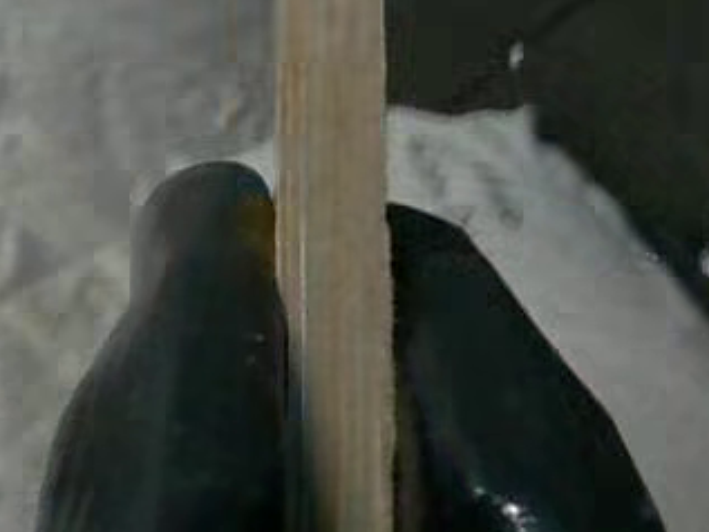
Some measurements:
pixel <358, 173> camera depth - 68 mm
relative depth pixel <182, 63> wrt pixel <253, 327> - 963 mm
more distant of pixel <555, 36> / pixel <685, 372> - pixel <555, 36>
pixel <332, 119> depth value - 69 mm
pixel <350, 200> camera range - 68 mm
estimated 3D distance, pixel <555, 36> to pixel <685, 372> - 359 mm
